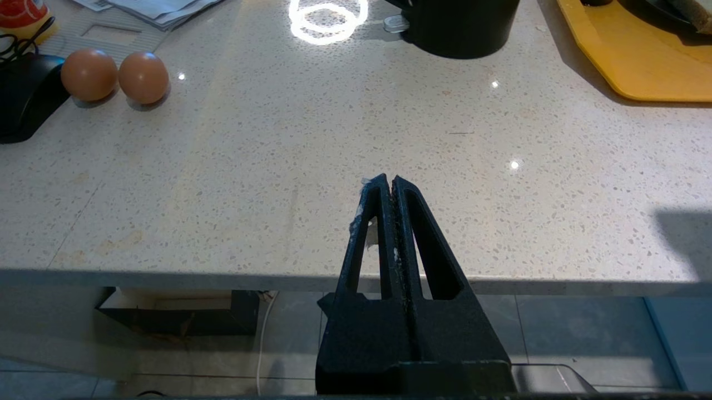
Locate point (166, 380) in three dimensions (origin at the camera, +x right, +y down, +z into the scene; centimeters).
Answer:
(-55.3, 52.8, 103.3)

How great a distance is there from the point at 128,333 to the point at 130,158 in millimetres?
922

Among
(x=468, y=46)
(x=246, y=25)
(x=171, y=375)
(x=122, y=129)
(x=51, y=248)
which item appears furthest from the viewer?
(x=171, y=375)

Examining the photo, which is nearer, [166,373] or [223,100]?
[223,100]

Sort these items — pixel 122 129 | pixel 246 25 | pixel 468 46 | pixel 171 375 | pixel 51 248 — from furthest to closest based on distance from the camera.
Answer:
pixel 171 375 → pixel 246 25 → pixel 468 46 → pixel 122 129 → pixel 51 248

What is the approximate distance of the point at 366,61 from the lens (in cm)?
42.6

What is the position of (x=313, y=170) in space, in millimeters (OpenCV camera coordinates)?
(-39, -30, 337)

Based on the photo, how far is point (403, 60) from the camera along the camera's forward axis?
428mm

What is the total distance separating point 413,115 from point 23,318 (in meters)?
0.90

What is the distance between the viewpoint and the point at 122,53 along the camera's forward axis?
1.387 ft

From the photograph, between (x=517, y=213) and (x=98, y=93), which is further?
(x=98, y=93)

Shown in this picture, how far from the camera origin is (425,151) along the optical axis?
1.147ft

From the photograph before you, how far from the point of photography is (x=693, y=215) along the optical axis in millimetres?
310

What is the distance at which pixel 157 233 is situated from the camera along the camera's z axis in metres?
0.30

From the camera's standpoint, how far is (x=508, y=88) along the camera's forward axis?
400 mm

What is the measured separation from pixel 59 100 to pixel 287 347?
875mm

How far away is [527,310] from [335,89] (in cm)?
98.7

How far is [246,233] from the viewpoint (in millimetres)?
303

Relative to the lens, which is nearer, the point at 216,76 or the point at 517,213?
the point at 517,213

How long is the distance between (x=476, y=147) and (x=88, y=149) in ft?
1.27

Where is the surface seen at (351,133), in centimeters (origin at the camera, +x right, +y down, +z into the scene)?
(-0.4, -7.0, 36.2)

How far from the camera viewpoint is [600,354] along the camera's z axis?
101.3cm

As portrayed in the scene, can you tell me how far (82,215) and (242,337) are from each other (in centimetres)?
87.3
